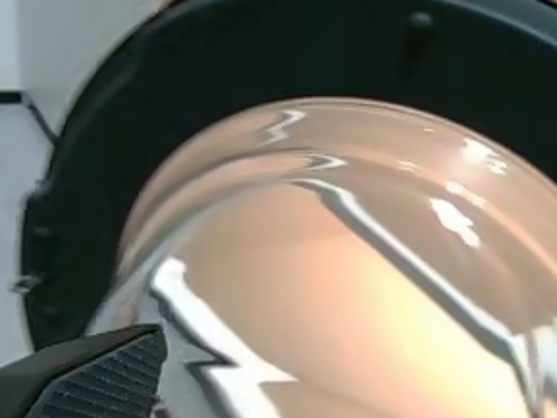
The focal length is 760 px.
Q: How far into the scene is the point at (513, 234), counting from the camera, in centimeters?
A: about 28.9 cm
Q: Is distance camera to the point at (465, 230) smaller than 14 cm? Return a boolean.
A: false
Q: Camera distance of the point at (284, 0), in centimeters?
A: about 32.0 cm
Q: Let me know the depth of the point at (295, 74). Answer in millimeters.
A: about 326 mm
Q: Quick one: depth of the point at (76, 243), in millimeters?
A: about 414 mm
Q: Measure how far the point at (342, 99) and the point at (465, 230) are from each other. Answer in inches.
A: about 2.9 in
